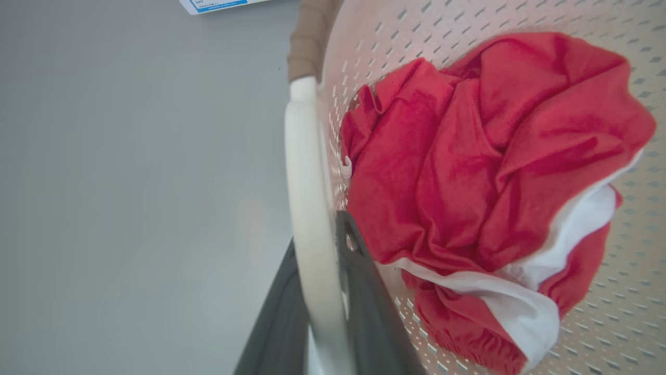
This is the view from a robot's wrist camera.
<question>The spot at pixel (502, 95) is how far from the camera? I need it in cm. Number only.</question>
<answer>15.3</answer>
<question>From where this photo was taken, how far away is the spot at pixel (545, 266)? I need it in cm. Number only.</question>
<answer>13.3</answer>
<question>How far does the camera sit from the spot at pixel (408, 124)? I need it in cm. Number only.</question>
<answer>17.9</answer>
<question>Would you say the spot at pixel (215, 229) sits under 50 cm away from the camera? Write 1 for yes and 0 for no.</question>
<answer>1</answer>
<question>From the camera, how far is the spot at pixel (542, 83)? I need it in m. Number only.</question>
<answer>0.145</answer>
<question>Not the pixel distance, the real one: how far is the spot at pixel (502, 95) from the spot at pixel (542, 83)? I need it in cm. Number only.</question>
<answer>2.2</answer>
